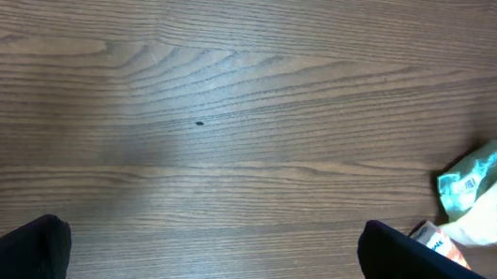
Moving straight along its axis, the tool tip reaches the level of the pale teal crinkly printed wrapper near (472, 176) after 24.0 cm.
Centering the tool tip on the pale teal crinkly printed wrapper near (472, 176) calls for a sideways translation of 32.4 cm to the right.
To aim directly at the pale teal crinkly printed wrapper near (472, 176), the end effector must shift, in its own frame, down.
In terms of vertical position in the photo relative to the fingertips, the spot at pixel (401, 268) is further down.
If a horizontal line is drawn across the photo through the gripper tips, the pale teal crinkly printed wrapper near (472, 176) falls above it.
